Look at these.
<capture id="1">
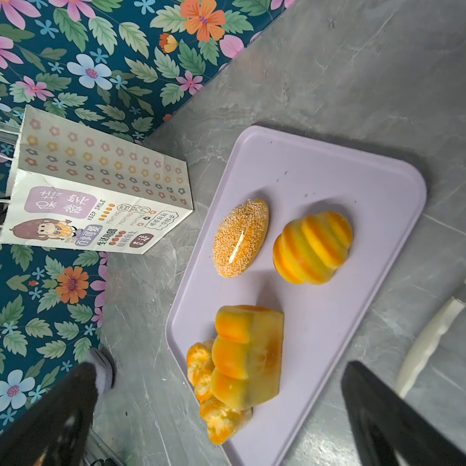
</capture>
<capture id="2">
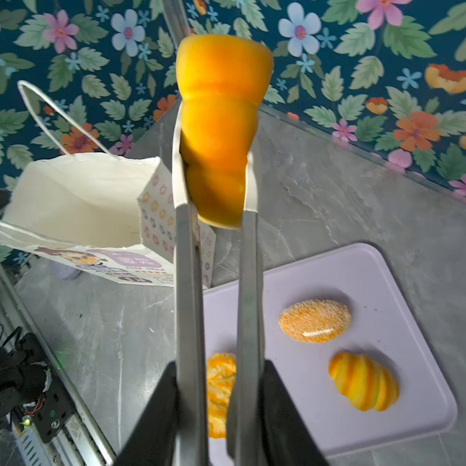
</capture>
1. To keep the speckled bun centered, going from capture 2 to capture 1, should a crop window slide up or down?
Up.
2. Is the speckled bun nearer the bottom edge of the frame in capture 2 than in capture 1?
Yes.
